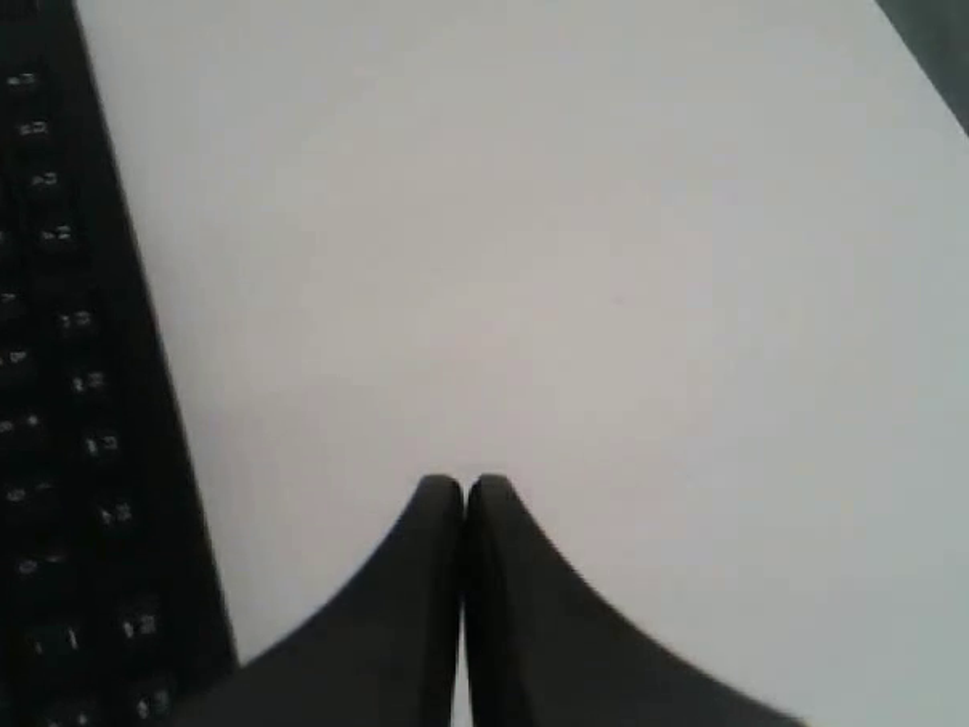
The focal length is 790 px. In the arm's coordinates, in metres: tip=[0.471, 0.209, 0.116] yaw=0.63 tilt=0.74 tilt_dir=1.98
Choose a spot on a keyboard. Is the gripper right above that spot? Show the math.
Keyboard: pixel (82, 602)
Going straight down, the gripper lands at: (364, 611)
Error right in the picture: about -0.072 m
Error up in the picture: about -0.001 m
Picture right, in the arm's axes = (cos(yaw), sin(yaw)) = (cos(0.63), sin(0.63)) = (0.808, 0.589)
Picture up, in the arm's axes = (-sin(yaw), cos(yaw)) = (-0.589, 0.808)
Move = error right * picture right + error up * picture up = -0.072 * (0.808, 0.589) + (-0.001) * (-0.589, 0.808) = (-0.058, -0.043) m
New position = tip + move = (0.471, 0.209) + (-0.058, -0.043) = (0.413, 0.166) m
Distance to move = sqrt((-0.058)^2 + (-0.043)^2) = 0.072 m
Lined up (within 0.02 m)? 0.072 >= 0.02, so no
